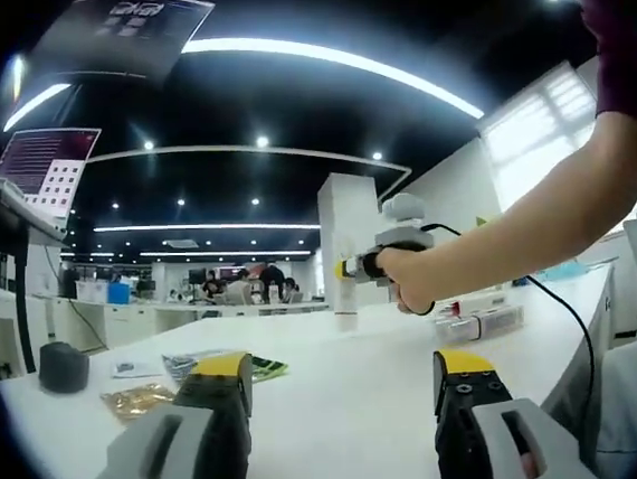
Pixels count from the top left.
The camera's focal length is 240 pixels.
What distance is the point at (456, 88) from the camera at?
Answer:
about 1.818 m
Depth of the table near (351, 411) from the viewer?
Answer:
about 0.122 m
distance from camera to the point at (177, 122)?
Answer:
about 2.176 m
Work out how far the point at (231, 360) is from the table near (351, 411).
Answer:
about 0.085 m
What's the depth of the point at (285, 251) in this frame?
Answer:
about 5.368 m
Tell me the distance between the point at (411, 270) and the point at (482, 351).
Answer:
about 0.127 m
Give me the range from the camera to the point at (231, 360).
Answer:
about 0.098 m
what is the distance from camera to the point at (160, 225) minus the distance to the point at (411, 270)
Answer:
about 4.019 m
